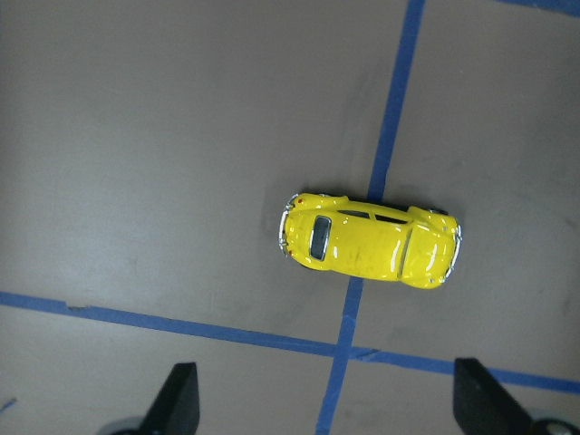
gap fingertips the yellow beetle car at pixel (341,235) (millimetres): 96
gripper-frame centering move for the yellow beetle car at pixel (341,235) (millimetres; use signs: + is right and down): 16, -38
